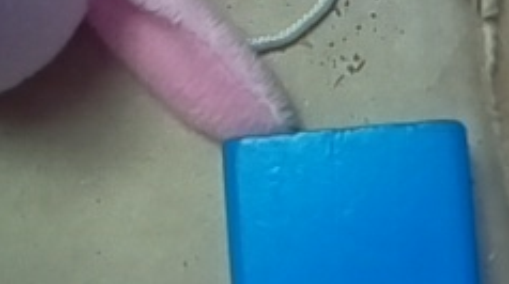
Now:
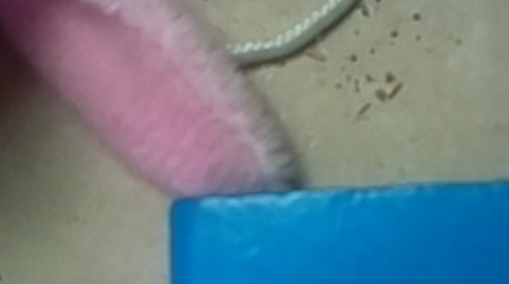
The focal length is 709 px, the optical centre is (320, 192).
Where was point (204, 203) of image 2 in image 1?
[243, 141]
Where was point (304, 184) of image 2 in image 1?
[303, 129]
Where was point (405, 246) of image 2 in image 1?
[366, 162]
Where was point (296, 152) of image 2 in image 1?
[296, 109]
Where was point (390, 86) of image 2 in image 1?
[356, 63]
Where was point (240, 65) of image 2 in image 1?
[257, 52]
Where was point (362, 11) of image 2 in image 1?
[336, 13]
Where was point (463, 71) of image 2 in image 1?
[405, 52]
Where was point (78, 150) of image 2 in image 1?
[148, 113]
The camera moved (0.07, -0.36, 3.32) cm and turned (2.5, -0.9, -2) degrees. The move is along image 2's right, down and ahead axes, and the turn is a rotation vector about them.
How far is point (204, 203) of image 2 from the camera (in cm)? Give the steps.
Match in image 1: (243, 141)
Lens distortion: small
Without the rotation = (243, 141) rotated by (-2.5, 0.9, 2) degrees = (256, 170)
Shift in x = 256 − 204 = 52 px
Pixels from centre = 256 − 320 = -64 px
Depth = (focal length × move right − pixels from centre × move ahead) / shift = (709 × 0.07 − (-64) × 3.32) / 52 = (49.63 − (-212.48)) / 52 = 262.11 / 52 = 5.0 cm
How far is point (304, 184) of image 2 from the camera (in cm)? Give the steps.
Match in image 1: (303, 129)
Lens distortion: small
Without the rotation = (303, 129) rotated by (-2.5, 0.9, 2) degrees = (316, 160)
Shift in y = 160 − 184 = -24 px
Pixels from centre = 160 − 192 = -32 px
Depth = (focal length × move down − pixels from centre × move ahead) / shift = (709 × (-0.36) − (-32) × 3.32) / (-24) = (-255.24 − (-106.24)) / (-24) = -149 / (-24) = 6.2 cm
